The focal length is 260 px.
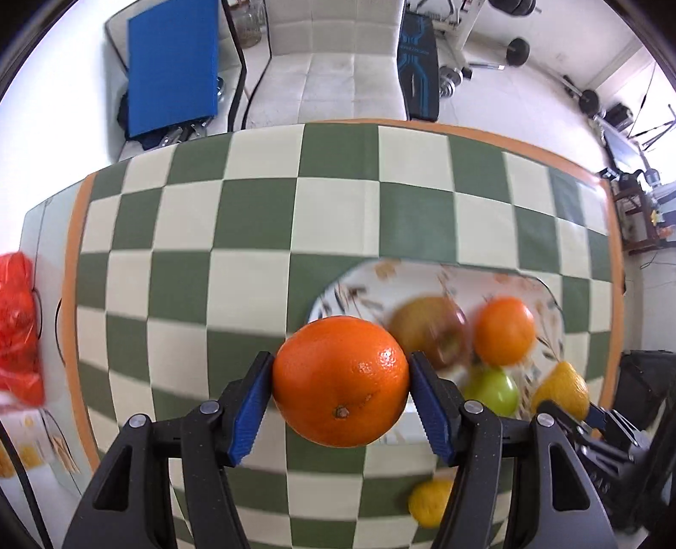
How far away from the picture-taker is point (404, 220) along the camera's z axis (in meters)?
0.24

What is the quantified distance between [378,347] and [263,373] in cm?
4.6

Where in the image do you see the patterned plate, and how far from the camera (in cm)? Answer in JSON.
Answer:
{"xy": [338, 291], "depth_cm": 20.7}

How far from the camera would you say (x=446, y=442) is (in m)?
0.06

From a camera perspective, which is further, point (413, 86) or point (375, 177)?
point (413, 86)

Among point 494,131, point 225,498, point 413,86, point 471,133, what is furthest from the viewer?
point 494,131

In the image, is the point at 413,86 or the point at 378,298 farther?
the point at 413,86

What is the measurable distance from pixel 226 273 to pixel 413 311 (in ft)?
0.56

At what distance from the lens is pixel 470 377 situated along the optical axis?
0.22 meters

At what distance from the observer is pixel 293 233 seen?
23.6 centimetres

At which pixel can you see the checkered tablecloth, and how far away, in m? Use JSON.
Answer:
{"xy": [261, 219], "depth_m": 0.238}

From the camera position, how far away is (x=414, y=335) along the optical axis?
0.552 feet

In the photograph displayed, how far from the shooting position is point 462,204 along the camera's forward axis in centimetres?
24.3

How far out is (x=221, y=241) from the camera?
0.23m

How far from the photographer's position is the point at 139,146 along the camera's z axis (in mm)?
562

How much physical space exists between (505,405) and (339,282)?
0.18 m

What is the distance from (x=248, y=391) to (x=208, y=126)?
2.408 feet

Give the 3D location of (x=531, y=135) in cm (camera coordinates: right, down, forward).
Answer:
(114.1, -84.6, 107.5)

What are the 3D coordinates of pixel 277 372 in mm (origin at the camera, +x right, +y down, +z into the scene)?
(-25, 40, 100)
